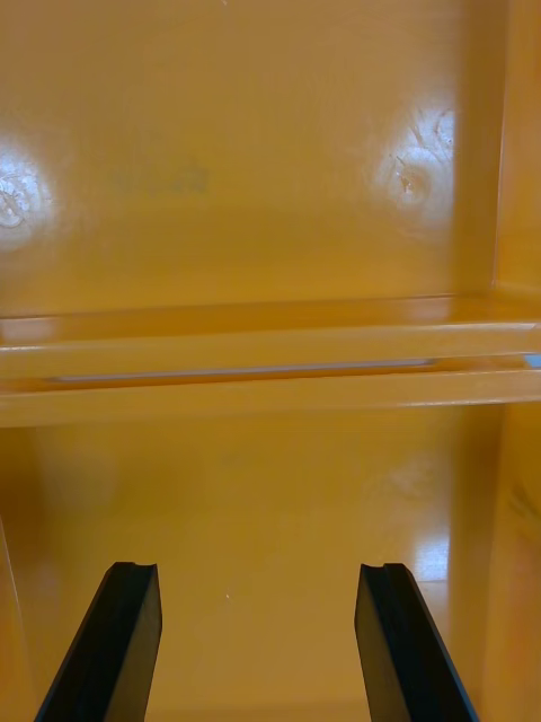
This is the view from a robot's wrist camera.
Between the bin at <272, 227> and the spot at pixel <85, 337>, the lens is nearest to the spot at pixel <85, 337>.
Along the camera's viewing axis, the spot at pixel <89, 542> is 26.9 centimeters out.
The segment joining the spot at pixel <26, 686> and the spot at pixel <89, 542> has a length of 11.3 centimeters.
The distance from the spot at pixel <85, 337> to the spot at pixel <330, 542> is 18.8 centimeters.
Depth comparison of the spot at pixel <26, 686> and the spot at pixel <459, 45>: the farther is the spot at pixel <26, 686>.
